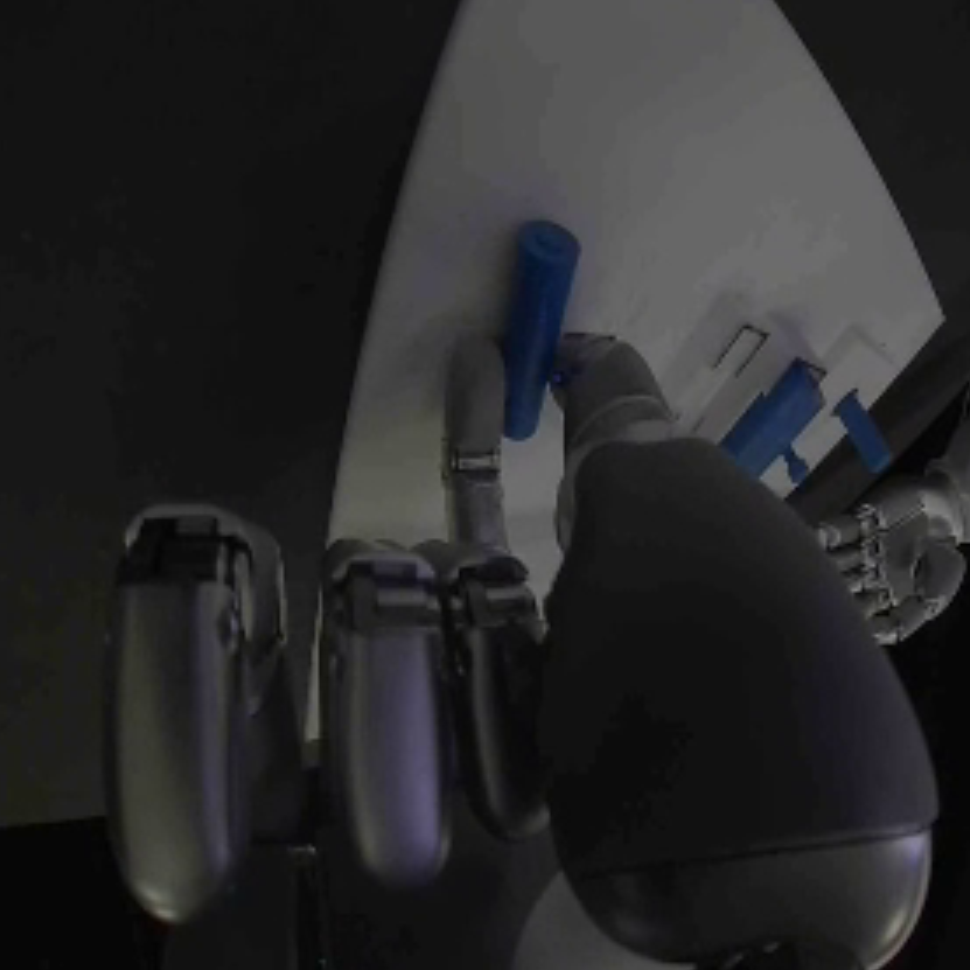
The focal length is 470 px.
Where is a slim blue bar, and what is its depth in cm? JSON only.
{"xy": [548, 257], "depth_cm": 9.9}
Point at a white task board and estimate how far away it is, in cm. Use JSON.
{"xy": [611, 71], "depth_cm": 8.3}
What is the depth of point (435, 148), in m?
0.081
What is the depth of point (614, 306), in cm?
13.5
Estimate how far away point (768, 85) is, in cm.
9.8
